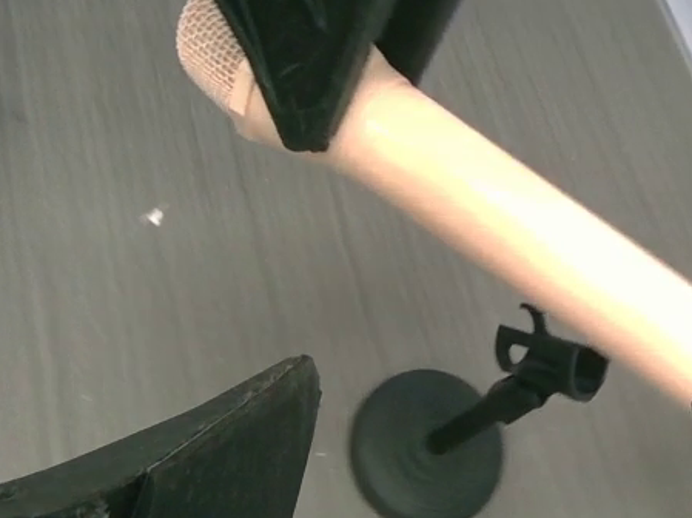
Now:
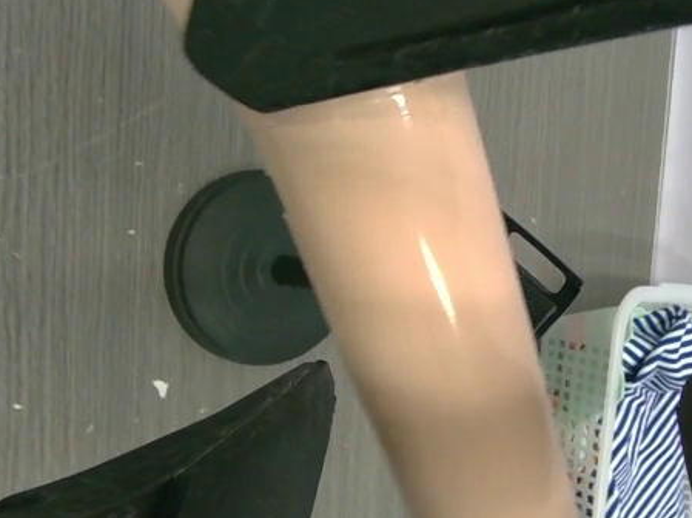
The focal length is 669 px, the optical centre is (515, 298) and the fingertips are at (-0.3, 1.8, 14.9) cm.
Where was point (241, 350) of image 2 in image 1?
out of view
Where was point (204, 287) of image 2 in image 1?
[381, 474]
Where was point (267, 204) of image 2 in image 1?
[410, 394]
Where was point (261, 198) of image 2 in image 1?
[406, 391]
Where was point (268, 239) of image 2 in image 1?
[416, 422]
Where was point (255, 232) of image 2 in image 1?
[405, 420]
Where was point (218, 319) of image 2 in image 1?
[401, 497]
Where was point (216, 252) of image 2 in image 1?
[381, 444]
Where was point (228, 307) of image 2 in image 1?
[406, 485]
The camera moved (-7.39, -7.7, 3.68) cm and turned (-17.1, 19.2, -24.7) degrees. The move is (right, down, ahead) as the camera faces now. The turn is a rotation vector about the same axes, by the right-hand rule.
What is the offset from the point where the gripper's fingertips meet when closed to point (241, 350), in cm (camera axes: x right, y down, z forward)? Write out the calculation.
Match in image 1: out of view, so can't triangulate
Estimated depth ≈ 36.9 cm
Right of the camera = (x − centre x) × depth ÷ focal length = (241 − 515) × 36.9 ÷ 669 = -15.1 cm
Down from the camera = (y − centre y) × depth ÷ focal length = (350 − 298) × 36.9 ÷ 669 = 2.9 cm
From the fingertips = (right, down, depth) − fingertips = (-15.1, 2.9, 36.9) − (-0.3, 1.8, 14.9) = (-14.8, 1.1, 22.0) cm
Between the fingers? no
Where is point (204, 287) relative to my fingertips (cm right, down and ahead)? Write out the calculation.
Match in image 1: (381, 474)
Lens distortion: small
Corrected for the turn = (381, 474) rotated by (17.1, -19.2, 24.7) degrees = (104, 152)
Parallax in y = 152 − 287 = -135 px
Pixels from centre = 152 − 298 = -146 px
Depth = (focal length × move down − pixels from centre × move ahead) ÷ parallax = (669 × (-7.7) − (-146) × 3.68) ÷ (-135) = (-5151.3 − (-537.28)) ÷ (-135) = -4614.02 ÷ (-135) = 34.2 cm
Right of the camera ≈ -16.0 cm
Down from the camera ≈ -0.6 cm
From the fingertips = (right, down, depth) − fingertips = (-16.0, -0.6, 34.2) − (-0.3, 1.8, 14.9) = (-15.7, -2.4, 19.3) cm
Between the fingers? no
